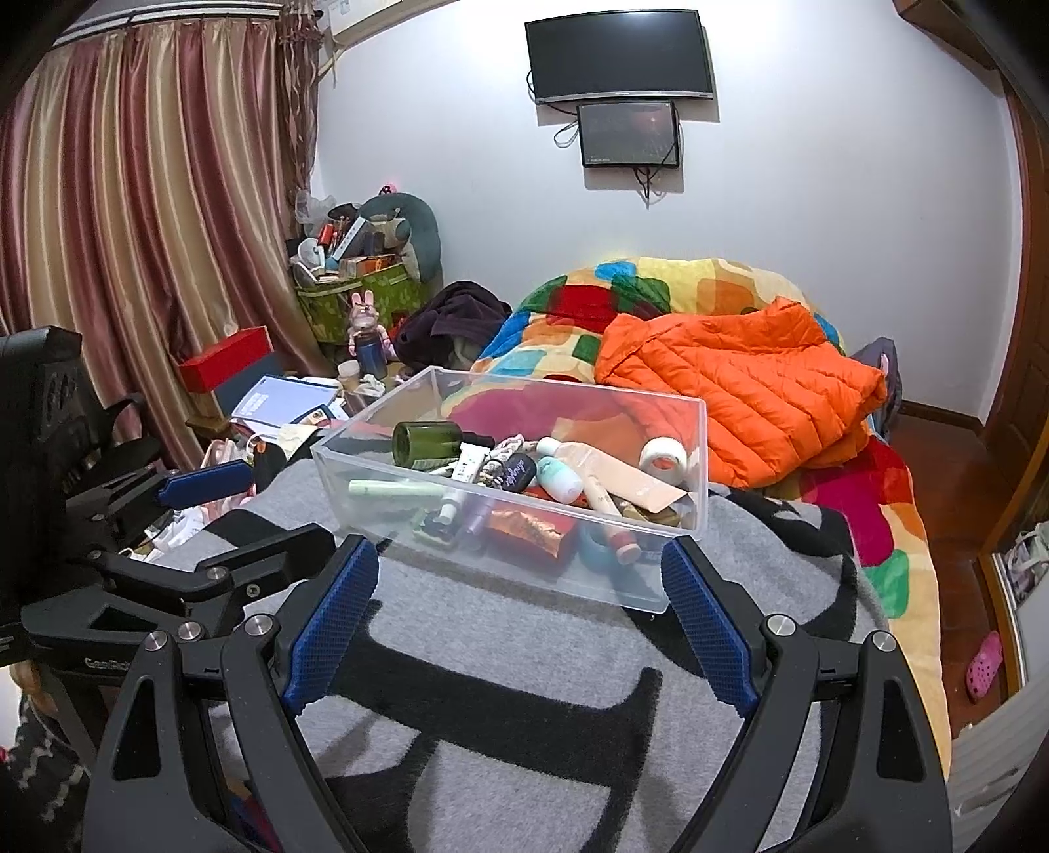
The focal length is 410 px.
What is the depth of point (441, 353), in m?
1.08
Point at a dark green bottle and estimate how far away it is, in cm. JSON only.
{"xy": [427, 440], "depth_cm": 32.8}
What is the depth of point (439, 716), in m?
0.17
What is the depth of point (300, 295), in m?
1.76
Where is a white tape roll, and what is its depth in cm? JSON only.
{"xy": [664, 457], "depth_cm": 30.3}
